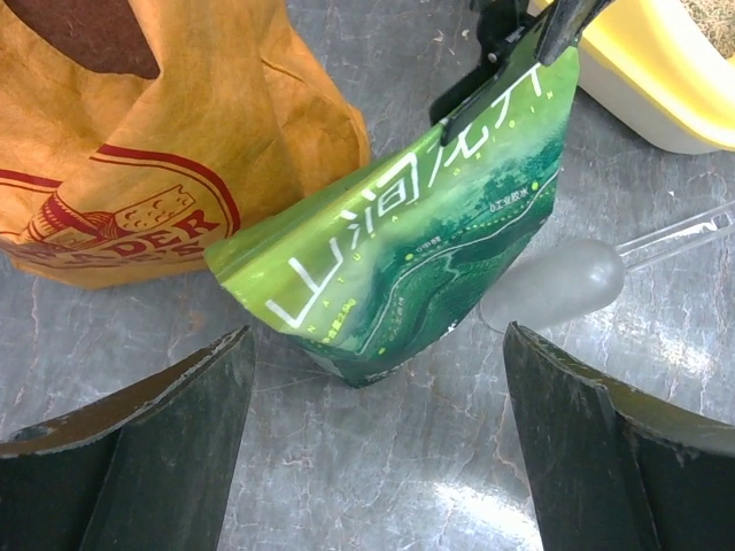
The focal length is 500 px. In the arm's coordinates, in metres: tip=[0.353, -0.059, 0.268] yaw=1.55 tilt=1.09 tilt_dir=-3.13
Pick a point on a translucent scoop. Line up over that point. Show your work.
Translucent scoop: pixel (558, 281)
Going straight down, the gripper lands at: (396, 361)
Gap right in the image ~ 0.127 m
Gap up in the image ~ 0.066 m
Image right, in the arm's axes = (cos(yaw), sin(yaw)) = (cos(1.55), sin(1.55)) = (0.021, 1.000)
Image up, in the arm's axes = (-sin(yaw), cos(yaw)) = (-1.000, 0.021)
Move = gap right * image right + gap up * image up = 0.127 * (0.021, 1.000) + 0.066 * (-1.000, 0.021) = (-0.063, 0.128) m
Goal = tip + move = (0.353, -0.059) + (-0.063, 0.128) = (0.290, 0.069) m
Length of the move = sqrt((-0.063)**2 + 0.128**2) = 0.143 m
Already lined up (within 0.02 m)? 0.143 >= 0.02, so no
